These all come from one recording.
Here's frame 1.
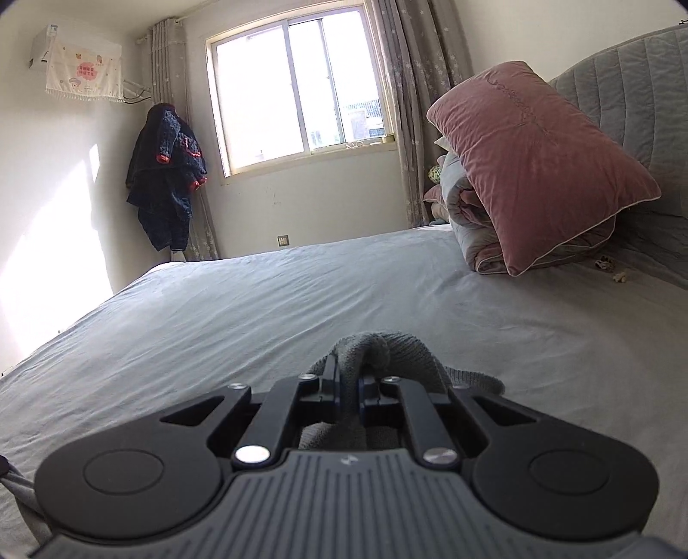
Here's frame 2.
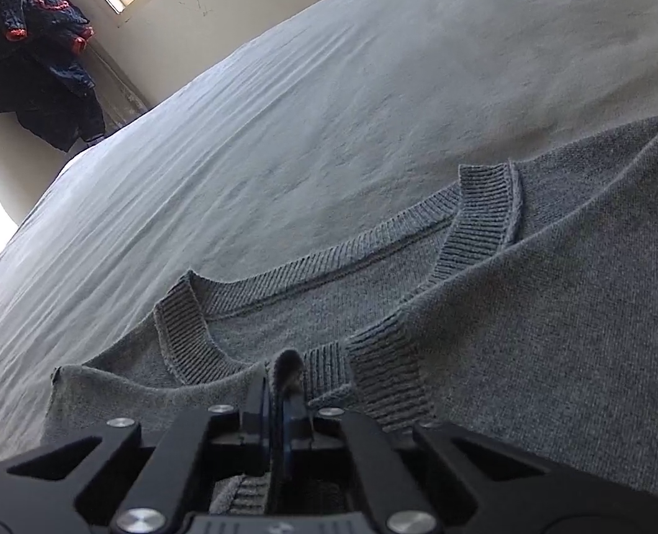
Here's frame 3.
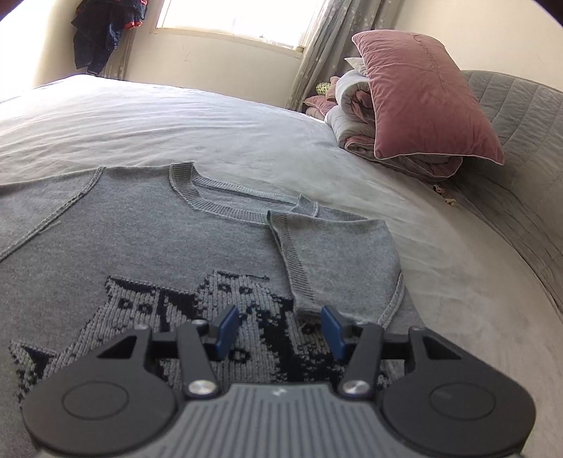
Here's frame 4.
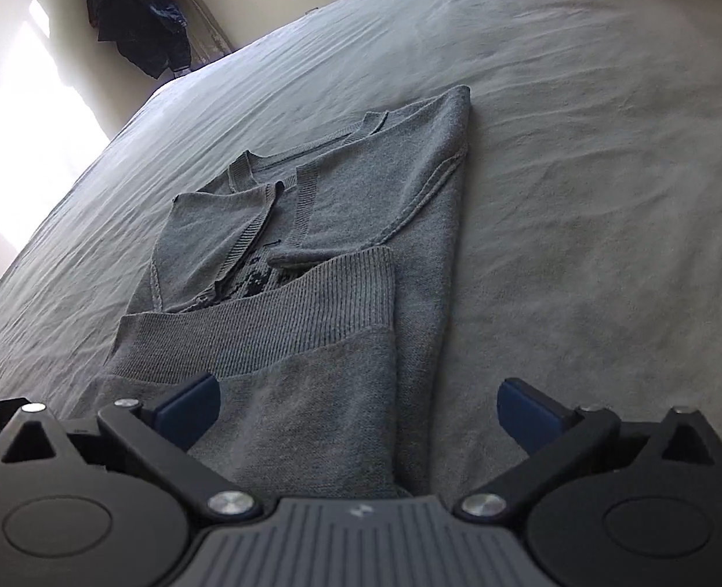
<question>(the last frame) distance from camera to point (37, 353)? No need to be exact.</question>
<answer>Roughly 451mm.</answer>
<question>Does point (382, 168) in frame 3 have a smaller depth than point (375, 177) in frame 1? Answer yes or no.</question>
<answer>Yes.</answer>
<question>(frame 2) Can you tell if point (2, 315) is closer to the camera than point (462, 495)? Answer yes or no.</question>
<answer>No.</answer>
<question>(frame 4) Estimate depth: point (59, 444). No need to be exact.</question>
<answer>Roughly 64mm.</answer>
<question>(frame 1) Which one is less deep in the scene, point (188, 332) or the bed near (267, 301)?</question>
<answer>Point (188, 332).</answer>
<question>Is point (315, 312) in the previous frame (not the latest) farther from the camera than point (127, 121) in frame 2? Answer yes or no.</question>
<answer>No.</answer>
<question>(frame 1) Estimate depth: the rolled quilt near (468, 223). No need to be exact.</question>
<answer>Roughly 784mm.</answer>
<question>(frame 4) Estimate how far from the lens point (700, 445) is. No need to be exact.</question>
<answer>Roughly 62mm.</answer>
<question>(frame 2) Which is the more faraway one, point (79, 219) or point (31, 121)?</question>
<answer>Point (31, 121).</answer>
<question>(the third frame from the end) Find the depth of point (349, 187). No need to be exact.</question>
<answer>Roughly 296mm.</answer>
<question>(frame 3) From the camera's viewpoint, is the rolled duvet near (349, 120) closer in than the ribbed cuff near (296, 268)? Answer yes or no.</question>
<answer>No.</answer>
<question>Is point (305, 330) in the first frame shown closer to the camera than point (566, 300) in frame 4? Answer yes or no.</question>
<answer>No.</answer>
